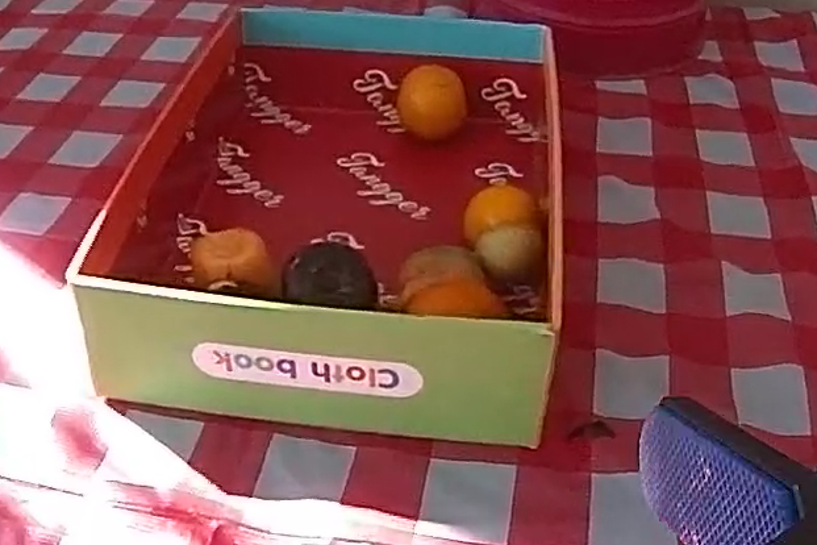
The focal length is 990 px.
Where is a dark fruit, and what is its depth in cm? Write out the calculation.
Location: (325, 277)
Opposite edges: (283, 270), (374, 277)
Size in pixels = √((374 - 283)² + (277 - 270)²) = 91 px
Actual size ≈ 3.4 cm
Distance from the camera = focal length × actual size / size in pixels = 990 × 3.4 / 91 = 37.0 cm
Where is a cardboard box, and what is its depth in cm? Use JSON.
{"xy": [282, 133], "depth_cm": 50.7}
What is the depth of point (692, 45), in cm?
57.2
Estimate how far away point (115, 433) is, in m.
0.336
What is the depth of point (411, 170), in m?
0.479
